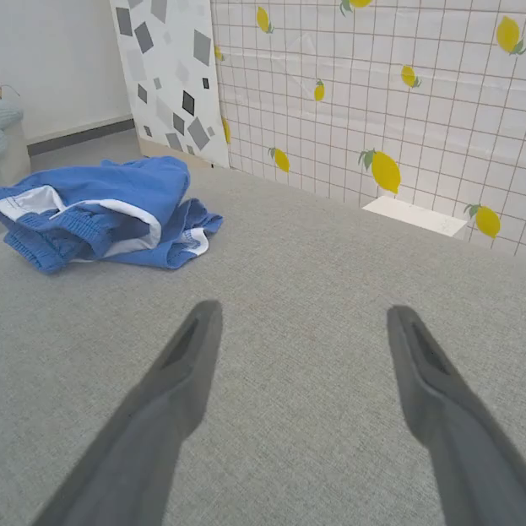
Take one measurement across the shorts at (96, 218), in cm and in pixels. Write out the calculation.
Real size ≈ 18.2 cm
Opposite edges: (5, 226), (206, 209)
Size in pixels = √((206 - 5)² + (226 - 209)²) = 202 px
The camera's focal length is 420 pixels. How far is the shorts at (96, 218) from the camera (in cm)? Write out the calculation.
Depth = focal length · real size / size in pixels = 420 · 18.2 / 202 = 37.8 cm
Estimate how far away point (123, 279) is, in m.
0.368
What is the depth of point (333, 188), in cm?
111.8
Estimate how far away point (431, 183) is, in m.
0.926
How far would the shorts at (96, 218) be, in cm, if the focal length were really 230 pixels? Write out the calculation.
Depth = focal length · real size / size in pixels = 230 · 18.2 / 202 = 20.7 cm
